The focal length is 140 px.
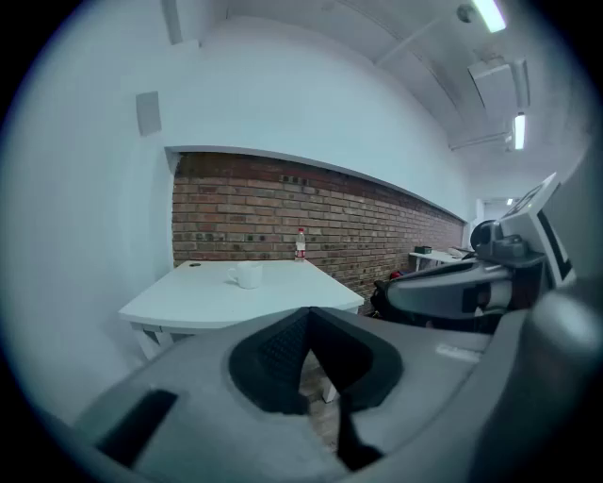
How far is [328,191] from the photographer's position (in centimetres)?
102.1

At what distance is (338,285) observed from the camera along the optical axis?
58.6cm

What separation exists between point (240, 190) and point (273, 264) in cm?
50.7

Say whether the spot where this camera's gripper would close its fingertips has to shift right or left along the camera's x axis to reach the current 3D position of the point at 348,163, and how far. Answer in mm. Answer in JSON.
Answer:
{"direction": "right", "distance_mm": 306}

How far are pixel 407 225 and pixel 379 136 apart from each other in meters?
1.00

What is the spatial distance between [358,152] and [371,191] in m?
0.39

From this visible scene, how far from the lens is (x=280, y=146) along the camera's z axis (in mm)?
731

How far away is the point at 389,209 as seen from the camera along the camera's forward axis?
126.9cm

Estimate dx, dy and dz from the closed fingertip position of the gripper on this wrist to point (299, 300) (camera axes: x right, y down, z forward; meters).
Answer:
(-0.020, 0.148, 0.350)

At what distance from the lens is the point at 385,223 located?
126.2 centimetres

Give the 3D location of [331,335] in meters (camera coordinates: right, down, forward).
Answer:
(0.019, 0.064, 0.086)

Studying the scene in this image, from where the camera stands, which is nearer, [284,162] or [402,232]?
[284,162]

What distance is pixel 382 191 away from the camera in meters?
1.21

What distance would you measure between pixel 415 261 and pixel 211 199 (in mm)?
2101

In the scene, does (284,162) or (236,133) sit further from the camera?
(284,162)

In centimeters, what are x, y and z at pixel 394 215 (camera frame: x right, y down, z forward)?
(93.8, -26.1, 130.2)

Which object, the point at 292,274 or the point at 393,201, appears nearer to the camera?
the point at 292,274

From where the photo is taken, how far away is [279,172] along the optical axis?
2.909 ft

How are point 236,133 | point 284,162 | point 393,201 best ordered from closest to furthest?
point 236,133, point 284,162, point 393,201

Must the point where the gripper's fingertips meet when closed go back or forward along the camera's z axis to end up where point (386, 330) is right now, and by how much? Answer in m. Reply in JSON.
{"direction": "back", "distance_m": 0.048}

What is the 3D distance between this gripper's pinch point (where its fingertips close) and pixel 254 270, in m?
0.45

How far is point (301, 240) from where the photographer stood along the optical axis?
898 mm

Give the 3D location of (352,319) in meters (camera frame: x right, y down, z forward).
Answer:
(0.034, 0.053, 0.086)

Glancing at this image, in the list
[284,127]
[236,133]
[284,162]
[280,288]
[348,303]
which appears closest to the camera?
[348,303]

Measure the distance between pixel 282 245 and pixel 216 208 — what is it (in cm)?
48.0

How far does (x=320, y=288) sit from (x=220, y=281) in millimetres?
421

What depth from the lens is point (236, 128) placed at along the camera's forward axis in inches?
24.74
